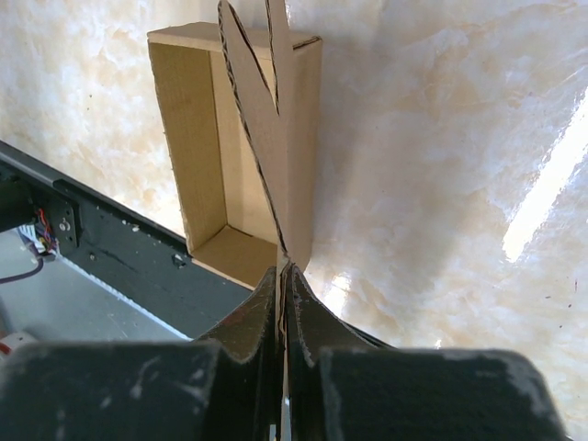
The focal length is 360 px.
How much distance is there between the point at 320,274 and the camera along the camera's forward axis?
0.322 m

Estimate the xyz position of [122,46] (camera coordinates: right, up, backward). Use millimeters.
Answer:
(-156, 161, -324)

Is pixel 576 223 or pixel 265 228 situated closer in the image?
pixel 576 223

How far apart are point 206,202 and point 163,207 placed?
0.100 meters

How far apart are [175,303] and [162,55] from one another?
294 mm

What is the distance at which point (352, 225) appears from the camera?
0.948ft

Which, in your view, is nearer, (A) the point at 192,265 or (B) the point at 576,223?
(B) the point at 576,223

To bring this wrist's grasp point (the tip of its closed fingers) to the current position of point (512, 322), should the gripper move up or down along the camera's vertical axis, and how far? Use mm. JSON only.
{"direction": "down", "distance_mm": 52}

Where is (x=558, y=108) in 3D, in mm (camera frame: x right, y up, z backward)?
(149, 65, -201)

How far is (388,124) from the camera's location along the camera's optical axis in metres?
0.247

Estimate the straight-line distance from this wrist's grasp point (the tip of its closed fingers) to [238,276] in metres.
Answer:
0.160

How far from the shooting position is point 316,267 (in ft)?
1.051

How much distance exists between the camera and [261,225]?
0.323 metres

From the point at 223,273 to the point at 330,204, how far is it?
0.347 feet

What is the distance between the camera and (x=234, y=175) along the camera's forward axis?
0.308m

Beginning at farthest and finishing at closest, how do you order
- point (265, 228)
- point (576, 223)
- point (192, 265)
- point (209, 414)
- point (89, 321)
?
point (89, 321) → point (192, 265) → point (265, 228) → point (576, 223) → point (209, 414)

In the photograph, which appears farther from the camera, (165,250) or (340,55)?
(165,250)

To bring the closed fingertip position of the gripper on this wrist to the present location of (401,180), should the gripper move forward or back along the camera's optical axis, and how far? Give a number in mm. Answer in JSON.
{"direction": "forward", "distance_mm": 108}

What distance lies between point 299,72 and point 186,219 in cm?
15.2

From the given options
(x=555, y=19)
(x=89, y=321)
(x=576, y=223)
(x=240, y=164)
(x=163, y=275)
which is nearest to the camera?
(x=555, y=19)

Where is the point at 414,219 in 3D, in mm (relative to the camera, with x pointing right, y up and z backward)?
(89, 3, -264)

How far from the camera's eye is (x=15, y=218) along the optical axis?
459mm

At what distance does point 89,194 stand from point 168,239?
128 millimetres

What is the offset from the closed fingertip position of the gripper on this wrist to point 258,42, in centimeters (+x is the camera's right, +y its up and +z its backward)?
(-1.6, 12.3, -5.5)

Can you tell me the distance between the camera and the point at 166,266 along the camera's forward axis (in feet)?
1.357

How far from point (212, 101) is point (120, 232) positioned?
23.6 centimetres

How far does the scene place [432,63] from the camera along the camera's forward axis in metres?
0.220
